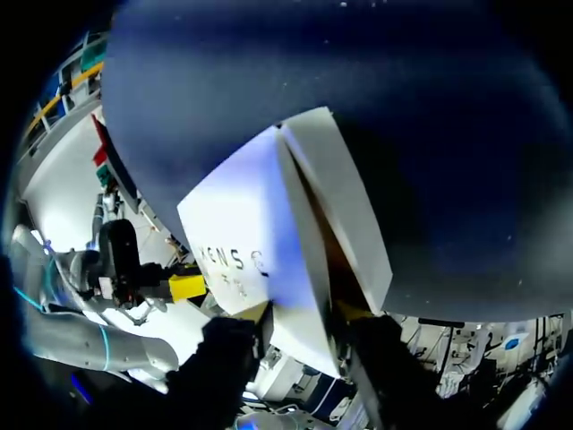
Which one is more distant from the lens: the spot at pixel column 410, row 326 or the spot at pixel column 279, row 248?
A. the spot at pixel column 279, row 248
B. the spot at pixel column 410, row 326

B.

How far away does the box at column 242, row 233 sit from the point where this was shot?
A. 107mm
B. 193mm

A.

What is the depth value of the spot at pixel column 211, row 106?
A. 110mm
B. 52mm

A.

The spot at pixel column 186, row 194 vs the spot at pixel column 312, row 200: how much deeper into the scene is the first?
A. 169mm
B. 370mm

A.

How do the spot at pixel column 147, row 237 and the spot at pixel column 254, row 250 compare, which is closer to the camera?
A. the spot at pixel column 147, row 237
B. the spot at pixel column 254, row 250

B.

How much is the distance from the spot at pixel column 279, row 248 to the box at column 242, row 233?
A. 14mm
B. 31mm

B.

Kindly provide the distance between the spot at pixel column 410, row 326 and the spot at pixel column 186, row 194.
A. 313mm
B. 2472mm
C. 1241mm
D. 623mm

B.

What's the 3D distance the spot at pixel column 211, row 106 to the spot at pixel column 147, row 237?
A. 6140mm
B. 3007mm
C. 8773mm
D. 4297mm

B.

